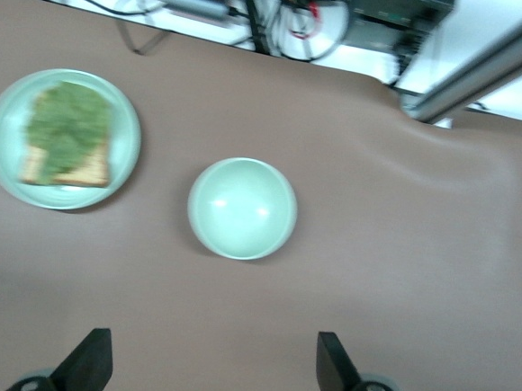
Question: my fingertips and the light-blue cup near column 243, row 210, less than 20 inches apart? (yes/no)
Answer: yes

